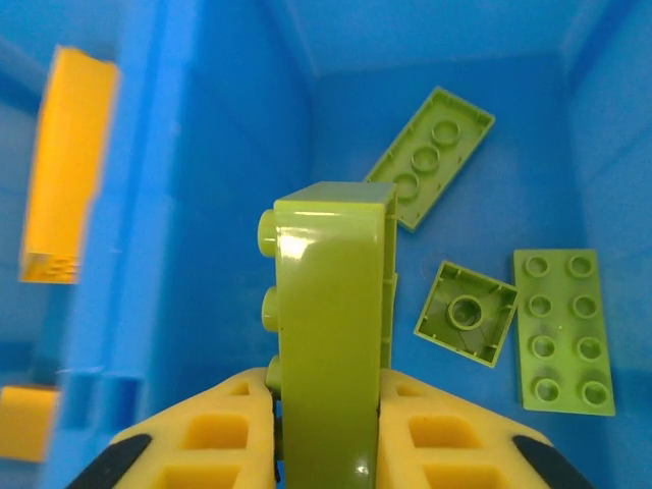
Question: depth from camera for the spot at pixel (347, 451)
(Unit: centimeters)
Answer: 7.7 cm.

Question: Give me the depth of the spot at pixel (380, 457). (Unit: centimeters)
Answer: 7.1 cm.

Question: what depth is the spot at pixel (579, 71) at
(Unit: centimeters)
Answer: 18.4 cm.

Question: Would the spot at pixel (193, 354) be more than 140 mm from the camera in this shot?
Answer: No.

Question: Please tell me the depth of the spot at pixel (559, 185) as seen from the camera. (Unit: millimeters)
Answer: 179 mm.

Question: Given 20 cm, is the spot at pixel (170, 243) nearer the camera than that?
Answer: Yes.

